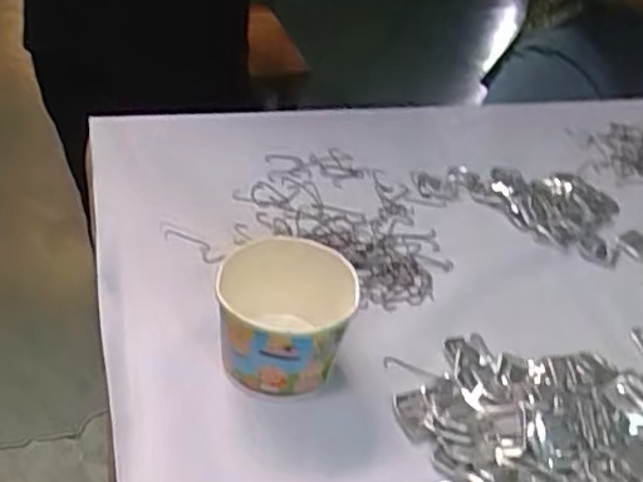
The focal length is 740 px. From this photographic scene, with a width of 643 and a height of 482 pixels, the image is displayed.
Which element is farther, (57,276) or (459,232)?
(57,276)

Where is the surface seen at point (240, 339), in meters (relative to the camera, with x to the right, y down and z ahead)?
(-0.051, 0.062, 0.456)

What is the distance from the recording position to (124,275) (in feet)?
1.899

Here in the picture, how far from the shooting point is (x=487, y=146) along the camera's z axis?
0.917 m

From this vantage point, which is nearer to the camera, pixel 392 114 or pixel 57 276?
pixel 392 114

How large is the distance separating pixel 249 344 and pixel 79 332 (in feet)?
4.102

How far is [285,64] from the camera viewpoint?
4.521 feet

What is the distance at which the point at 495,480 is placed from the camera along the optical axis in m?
0.445

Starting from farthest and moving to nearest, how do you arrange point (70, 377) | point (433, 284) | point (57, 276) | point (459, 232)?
point (57, 276), point (70, 377), point (459, 232), point (433, 284)

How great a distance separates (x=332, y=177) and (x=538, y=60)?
2.162 ft

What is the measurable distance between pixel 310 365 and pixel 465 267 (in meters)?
0.220

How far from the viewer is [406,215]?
0.696 m

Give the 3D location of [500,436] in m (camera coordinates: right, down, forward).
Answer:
(0.116, 0.127, 0.475)

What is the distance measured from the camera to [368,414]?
483mm

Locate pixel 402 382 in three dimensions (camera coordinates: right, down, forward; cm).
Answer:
(5.7, 10.0, 51.6)

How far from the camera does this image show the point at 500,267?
64.1cm

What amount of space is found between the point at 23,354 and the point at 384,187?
1.208 meters

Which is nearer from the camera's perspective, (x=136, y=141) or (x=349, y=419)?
(x=349, y=419)

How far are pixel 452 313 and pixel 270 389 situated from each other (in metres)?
0.174

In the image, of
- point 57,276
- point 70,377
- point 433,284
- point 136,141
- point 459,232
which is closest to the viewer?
point 433,284

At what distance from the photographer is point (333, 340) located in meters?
0.461

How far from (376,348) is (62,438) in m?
1.071

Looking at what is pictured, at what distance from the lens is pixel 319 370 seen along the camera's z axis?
48.0 cm
